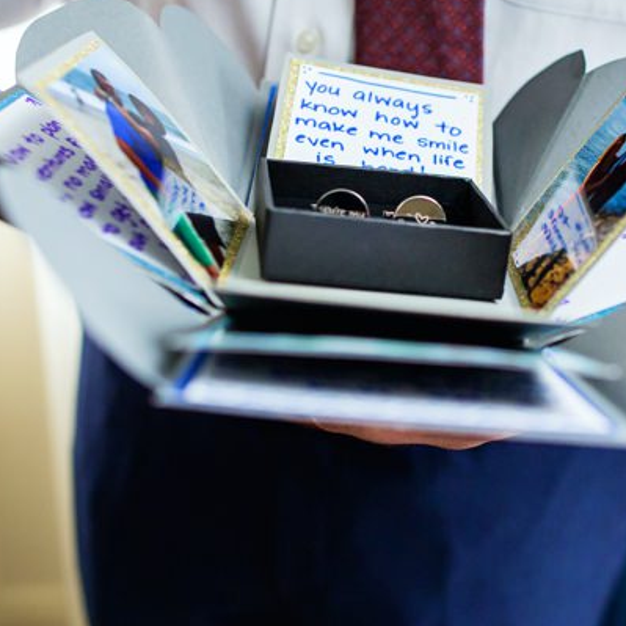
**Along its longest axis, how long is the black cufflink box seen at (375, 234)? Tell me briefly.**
3.3 inches, roughly.

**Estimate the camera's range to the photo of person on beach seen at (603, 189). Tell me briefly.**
Looks like 13.2 inches.

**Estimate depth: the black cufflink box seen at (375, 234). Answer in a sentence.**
The camera is 13.0 inches from the black cufflink box seen at (375, 234).

